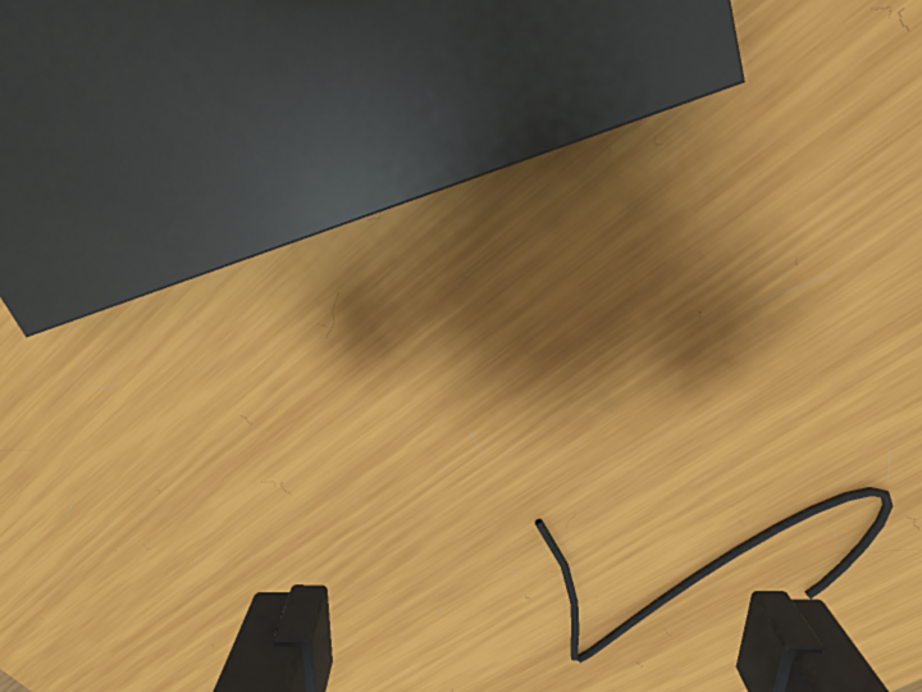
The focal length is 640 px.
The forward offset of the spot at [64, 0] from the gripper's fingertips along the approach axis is 68 millimetres.
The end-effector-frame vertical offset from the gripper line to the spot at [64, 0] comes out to 126 millimetres up.
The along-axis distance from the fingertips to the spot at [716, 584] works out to 84 millimetres.
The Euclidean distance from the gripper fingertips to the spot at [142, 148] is 152 millimetres.
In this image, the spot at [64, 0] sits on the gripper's left.
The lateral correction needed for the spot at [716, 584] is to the right.
